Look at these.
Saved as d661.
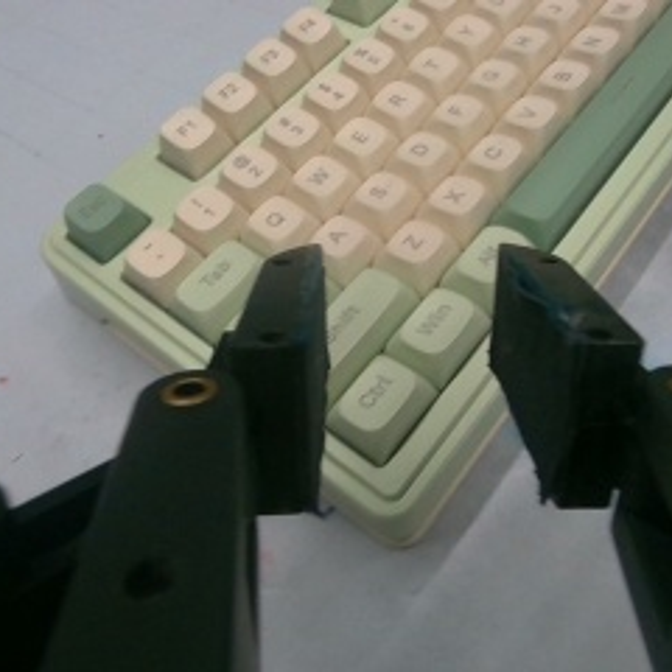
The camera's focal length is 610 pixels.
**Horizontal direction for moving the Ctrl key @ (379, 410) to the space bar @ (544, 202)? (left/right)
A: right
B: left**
A

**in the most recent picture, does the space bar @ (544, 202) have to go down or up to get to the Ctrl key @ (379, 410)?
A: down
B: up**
A

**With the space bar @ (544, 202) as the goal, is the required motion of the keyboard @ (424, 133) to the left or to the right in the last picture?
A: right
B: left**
A

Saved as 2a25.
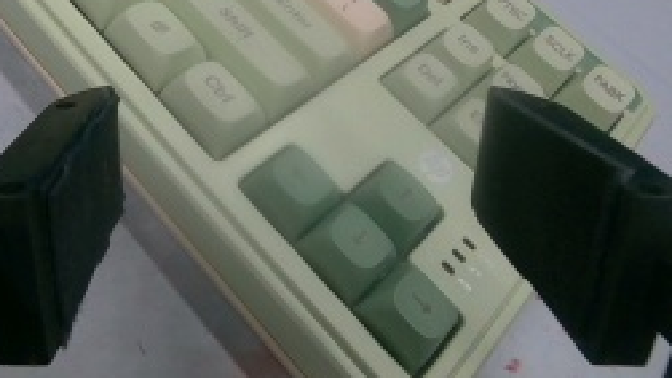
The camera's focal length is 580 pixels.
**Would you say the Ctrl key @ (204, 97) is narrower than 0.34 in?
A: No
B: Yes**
A

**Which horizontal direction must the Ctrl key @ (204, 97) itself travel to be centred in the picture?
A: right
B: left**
A

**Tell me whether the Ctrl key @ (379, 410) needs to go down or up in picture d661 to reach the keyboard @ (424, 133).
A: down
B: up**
B

